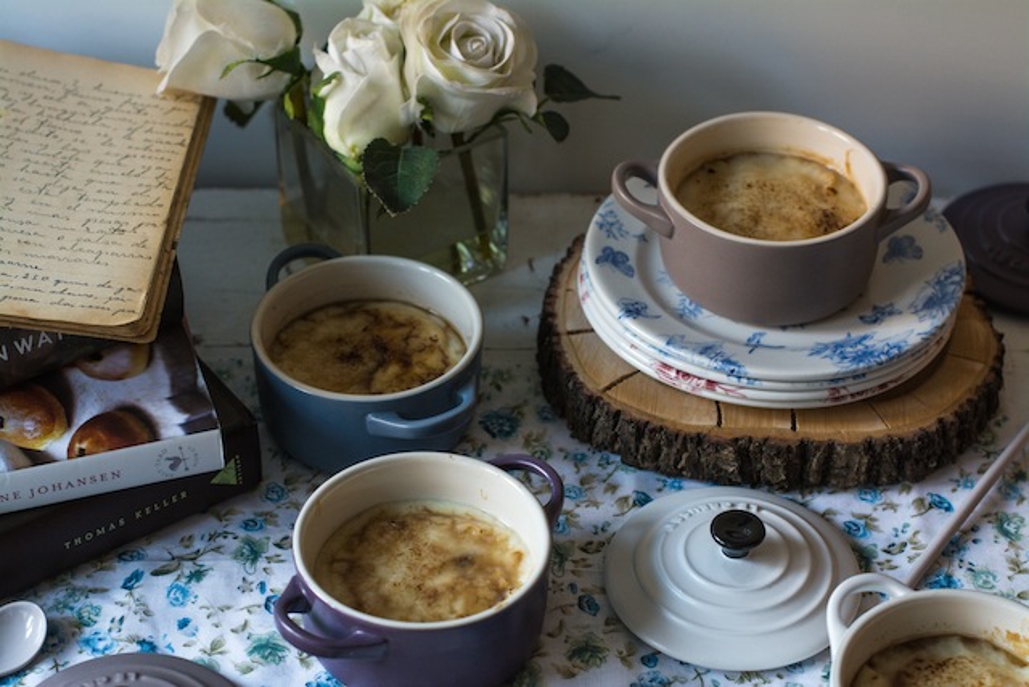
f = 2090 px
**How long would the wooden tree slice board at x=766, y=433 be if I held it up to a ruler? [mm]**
My estimate is 194 millimetres.

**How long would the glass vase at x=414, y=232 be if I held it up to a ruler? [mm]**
My estimate is 111 millimetres.

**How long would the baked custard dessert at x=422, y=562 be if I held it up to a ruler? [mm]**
My estimate is 86 millimetres.

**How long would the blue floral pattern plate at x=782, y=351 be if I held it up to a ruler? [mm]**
My estimate is 159 millimetres.

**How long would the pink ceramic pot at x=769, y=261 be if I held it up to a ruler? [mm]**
My estimate is 133 millimetres.

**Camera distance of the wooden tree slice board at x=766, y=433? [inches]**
35.7 inches or so.

